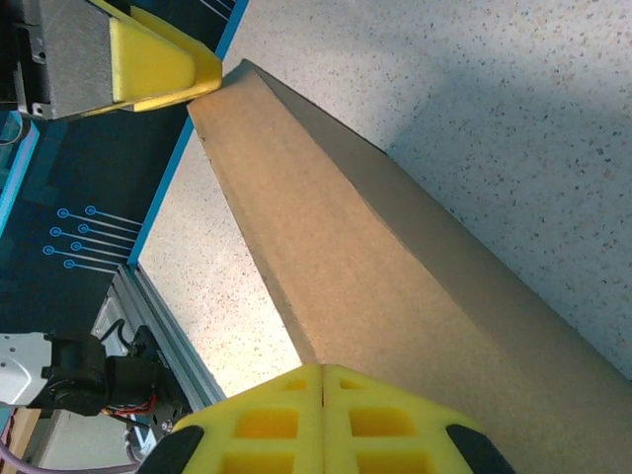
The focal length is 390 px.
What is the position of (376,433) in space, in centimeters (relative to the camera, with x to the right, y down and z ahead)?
(1.1, 3.6, 7.1)

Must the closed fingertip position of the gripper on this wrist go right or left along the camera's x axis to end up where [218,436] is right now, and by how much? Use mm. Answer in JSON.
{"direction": "left", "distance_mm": 17}

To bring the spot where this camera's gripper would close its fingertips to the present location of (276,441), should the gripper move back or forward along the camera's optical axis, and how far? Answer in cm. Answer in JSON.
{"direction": "back", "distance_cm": 3.4}

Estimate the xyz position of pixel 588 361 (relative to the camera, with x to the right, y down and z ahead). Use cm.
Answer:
(12.0, 5.4, 16.9)

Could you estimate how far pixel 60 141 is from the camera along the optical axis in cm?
63.8

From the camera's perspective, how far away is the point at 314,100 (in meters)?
0.454

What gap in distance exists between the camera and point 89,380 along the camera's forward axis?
0.444m

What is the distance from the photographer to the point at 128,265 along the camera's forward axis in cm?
76.4

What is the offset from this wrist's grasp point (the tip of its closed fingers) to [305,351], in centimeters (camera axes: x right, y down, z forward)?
(-0.5, 0.3, 3.8)

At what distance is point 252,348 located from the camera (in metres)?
0.418

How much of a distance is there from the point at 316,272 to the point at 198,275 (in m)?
0.431

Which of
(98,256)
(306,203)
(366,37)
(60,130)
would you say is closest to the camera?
(306,203)

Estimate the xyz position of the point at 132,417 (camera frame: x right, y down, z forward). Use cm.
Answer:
(-26.4, 25.2, 54.8)

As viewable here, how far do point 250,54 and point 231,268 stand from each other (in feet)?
1.130

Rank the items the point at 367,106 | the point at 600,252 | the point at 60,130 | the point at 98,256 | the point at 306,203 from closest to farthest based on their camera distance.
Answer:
1. the point at 306,203
2. the point at 600,252
3. the point at 367,106
4. the point at 60,130
5. the point at 98,256

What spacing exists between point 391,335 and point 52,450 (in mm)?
936

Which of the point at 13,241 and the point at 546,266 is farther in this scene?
the point at 13,241

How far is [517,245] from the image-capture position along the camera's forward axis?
25.6cm

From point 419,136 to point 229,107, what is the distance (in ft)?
0.602

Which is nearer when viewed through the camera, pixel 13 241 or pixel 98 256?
pixel 13 241

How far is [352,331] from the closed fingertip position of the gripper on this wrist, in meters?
0.035

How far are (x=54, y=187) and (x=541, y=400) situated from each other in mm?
766

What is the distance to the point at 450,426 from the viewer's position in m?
0.062

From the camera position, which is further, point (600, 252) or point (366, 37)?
point (366, 37)

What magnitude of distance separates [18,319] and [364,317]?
803mm

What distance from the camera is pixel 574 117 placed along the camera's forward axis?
0.825 ft

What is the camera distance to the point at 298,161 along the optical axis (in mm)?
170
